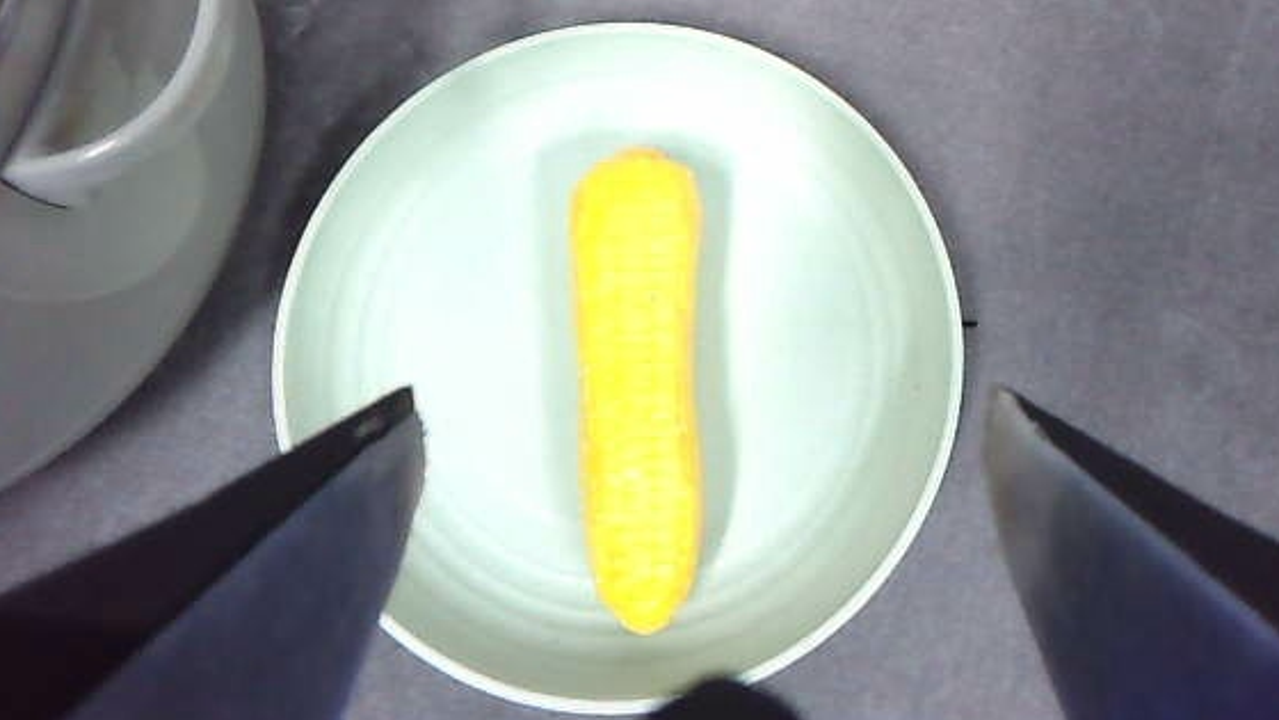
Could you estimate how far the corn is from the camera? I need it in inches. Round it. Answer: Depth: 11 inches.
How much length does the corn have? I need it in inches. Round it. Answer: Around 5 inches long.
2 inches of clearance, enough for the corn? Return a boolean. Answer: True
Depth of the smooth pale-green plate from the viewer? I need it in inches. Round it. Answer: The camera is 13 inches from the smooth pale-green plate.
